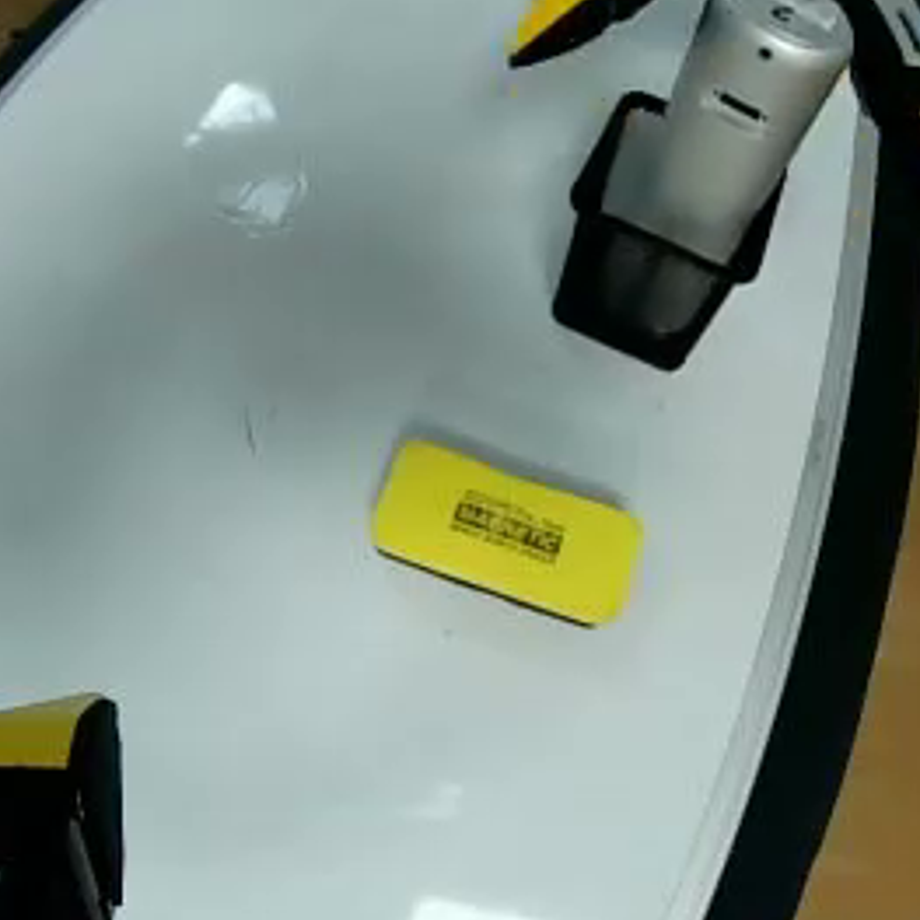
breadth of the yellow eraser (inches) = 1.9
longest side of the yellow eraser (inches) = 4.3
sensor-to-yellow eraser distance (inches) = 11.7
